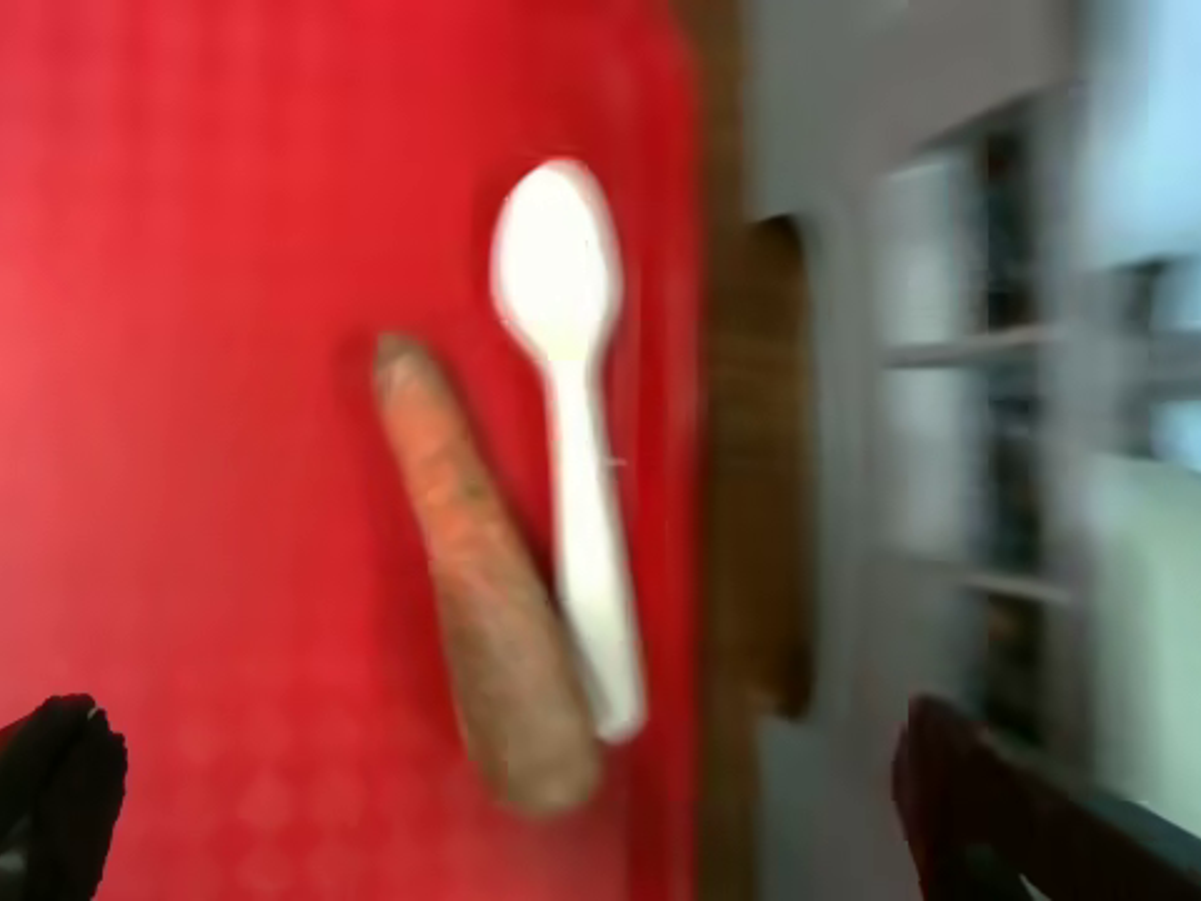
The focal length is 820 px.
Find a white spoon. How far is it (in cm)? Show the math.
Pixel: (554, 266)
Endpoints: (549, 164), (578, 651)
Size in pixels = sqrt((578 - 549)^2 + (651 - 164)^2) = 488 px
Actual size: about 13.8 cm
Distance from the camera = focal length * actual size / size in pixels = 820 * 13.8 / 488 = 23.2 cm
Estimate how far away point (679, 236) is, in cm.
25.0
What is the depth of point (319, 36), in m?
0.226
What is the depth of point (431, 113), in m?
0.234
